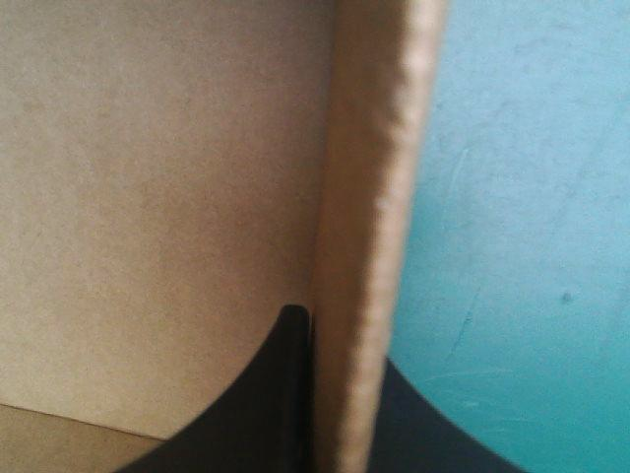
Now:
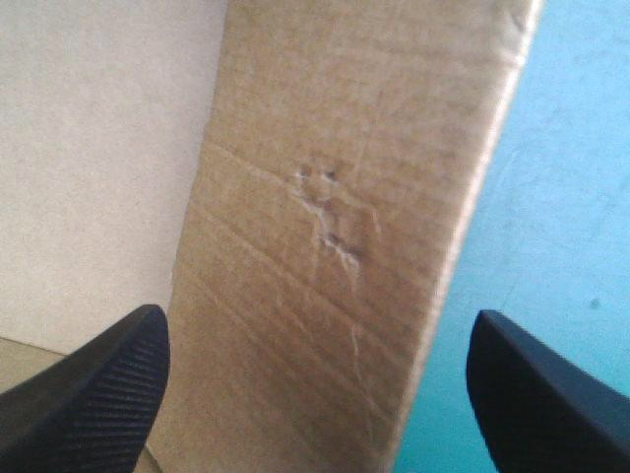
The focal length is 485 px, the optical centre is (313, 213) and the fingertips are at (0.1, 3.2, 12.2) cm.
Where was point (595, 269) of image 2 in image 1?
[562, 262]
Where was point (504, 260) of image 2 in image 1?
[467, 261]
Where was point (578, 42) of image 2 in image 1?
[517, 32]
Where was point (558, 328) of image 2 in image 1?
[531, 326]
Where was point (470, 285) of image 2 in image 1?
[434, 290]
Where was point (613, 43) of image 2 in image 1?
[553, 30]
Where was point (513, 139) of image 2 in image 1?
[462, 136]
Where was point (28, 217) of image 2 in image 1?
out of view
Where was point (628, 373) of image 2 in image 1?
[607, 366]
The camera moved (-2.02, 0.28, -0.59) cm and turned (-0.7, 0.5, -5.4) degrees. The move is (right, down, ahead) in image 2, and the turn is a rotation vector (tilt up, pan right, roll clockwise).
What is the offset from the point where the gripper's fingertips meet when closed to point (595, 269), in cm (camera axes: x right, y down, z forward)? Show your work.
Match in image 1: (562, 262)
Lens distortion: small
Corrected for the turn = (562, 262) rotated by (0.7, -0.5, 5.4) degrees = (551, 279)
Parallax in x = 551 - 595 = -44 px
Pixels from centre = 551 - 313 = 238 px
Depth = (focal length · move right - pixels from centre · move ahead) / parallax = (485 · (-2.02) - 238 · (-0.59)) / (-44) = (-979.7 - (-140.42)) / (-44) = -839.28 / (-44) = 19.1 cm
Right of the camera ≈ 10.9 cm
Down from the camera ≈ 2.2 cm
From the fingertips = (right, down, depth) - fingertips = (10.9, 2.2, 19.1) - (0.1, 3.2, 12.2) = (10.8, -1.0, 6.9) cm
Between the fingers? no
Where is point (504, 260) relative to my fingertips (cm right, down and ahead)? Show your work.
Match in image 1: (467, 261)
Lens distortion: small
Corrected for the turn = (467, 261) rotated by (0.7, -0.5, 5.4) degrees = (457, 269)
Parallax in x = 457 - 504 = -47 px
Pixels from centre = 457 - 313 = 144 px
Depth = (focal length · move right - pixels from centre · move ahead) / parallax = (485 · (-2.02) - 144 · (-0.59)) / (-47) = (-979.7 - (-84.96)) / (-47) = -894.74 / (-47) = 19.0 cm
Right of the camera = (x - centre x) · depth / focal length = (504 - 313) · 19.0 / 485 = 7.5 cm
Down from the camera = (y - centre y) · depth / focal length = (260 - 213) · 19.0 / 485 = 1.8 cm
From the fingertips = (right, down, depth) - fingertips = (7.5, 1.8, 19.0) - (0.1, 3.2, 12.2) = (7.4, -1.4, 6.8) cm
Between the fingers? no
